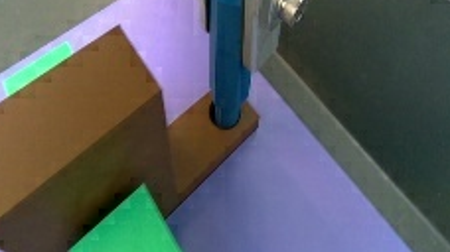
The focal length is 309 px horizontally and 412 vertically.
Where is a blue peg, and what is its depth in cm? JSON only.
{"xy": [227, 40], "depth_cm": 14.0}
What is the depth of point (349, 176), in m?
0.238
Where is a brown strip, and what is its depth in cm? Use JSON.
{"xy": [205, 158], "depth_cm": 17.2}
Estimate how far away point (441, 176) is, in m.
0.211
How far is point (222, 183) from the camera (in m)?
0.175
